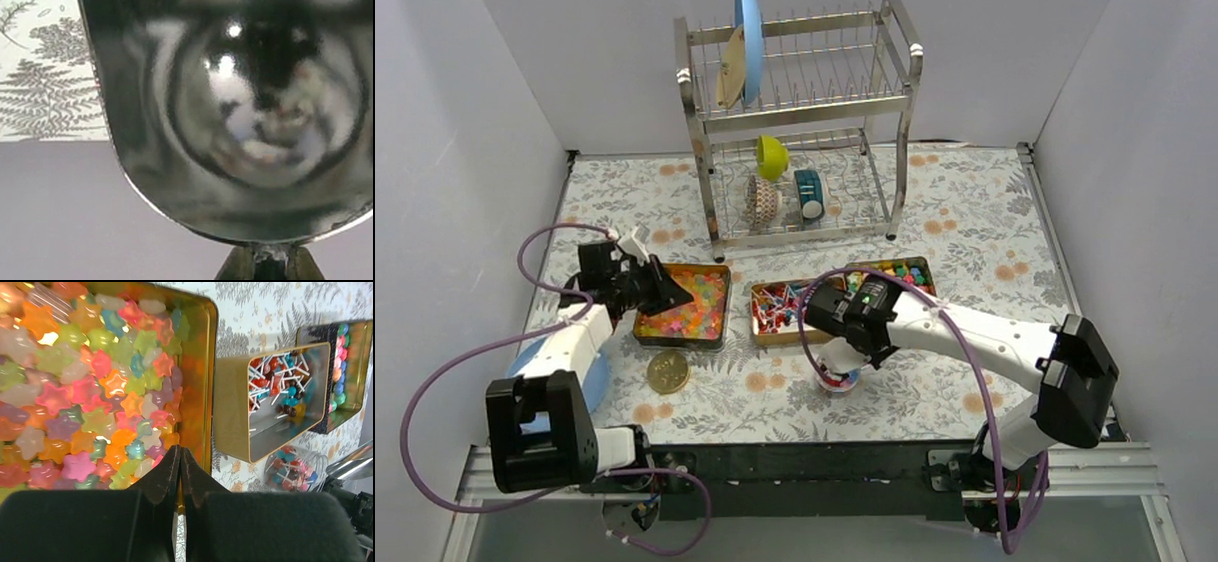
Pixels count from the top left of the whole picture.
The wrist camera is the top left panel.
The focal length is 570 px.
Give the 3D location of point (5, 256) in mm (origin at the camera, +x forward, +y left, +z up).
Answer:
(514, 156, -102)

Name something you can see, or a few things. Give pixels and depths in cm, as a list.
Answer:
- shiny metal scoop (266,33): 9.8 cm

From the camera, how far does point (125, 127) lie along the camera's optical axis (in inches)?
4.35

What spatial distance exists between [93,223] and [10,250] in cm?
7.7

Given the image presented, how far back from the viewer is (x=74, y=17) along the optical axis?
313 mm

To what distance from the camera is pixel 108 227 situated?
1.831 feet

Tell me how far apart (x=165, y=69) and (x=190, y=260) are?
0.497 meters

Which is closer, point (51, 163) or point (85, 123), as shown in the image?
point (85, 123)

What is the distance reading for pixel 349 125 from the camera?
103mm

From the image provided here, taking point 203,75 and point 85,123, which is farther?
point 85,123

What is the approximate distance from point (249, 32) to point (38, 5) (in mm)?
221

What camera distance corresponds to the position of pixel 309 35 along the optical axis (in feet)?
0.317

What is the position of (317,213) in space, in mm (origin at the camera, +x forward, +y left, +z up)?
(109, -26, -15)

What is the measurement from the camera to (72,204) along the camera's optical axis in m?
0.550

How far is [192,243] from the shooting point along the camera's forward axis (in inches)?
23.15

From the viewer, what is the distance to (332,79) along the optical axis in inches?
3.92

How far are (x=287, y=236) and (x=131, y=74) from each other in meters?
0.043

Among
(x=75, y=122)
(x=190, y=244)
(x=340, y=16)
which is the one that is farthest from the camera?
(x=190, y=244)
